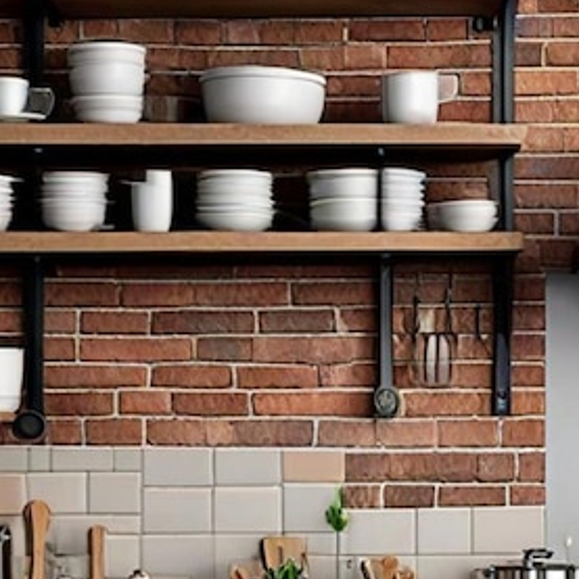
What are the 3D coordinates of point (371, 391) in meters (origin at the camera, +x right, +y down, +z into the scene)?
(0.21, 0.26, 4.87)

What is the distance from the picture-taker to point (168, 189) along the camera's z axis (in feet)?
15.3

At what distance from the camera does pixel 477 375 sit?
16.0 ft

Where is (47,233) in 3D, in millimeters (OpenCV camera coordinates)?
(-579, -134, 4603)

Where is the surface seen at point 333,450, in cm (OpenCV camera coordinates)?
(11, 41, 486)

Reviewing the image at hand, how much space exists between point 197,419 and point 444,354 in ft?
2.13

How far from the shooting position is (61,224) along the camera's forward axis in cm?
465

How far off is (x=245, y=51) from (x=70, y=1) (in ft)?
1.53

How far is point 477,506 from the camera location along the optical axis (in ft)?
15.9

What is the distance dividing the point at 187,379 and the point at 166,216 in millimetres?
473

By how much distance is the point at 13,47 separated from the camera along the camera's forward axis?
497cm

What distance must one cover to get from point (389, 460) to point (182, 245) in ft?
2.61

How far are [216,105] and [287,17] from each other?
0.42 m

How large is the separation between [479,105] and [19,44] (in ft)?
3.90

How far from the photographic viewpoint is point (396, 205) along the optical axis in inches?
183

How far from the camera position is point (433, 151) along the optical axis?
15.7 ft

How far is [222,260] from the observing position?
487 centimetres

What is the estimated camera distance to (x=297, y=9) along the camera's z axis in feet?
16.0
